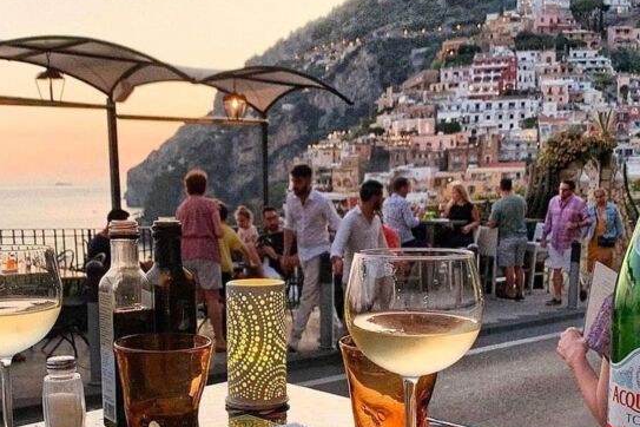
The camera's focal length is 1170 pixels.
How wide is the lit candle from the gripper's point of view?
About 55 mm across.
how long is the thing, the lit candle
Looks like 125 mm.
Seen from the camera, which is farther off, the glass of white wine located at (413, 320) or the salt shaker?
The salt shaker is farther.
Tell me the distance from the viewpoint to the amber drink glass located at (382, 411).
The depth is 975 mm.
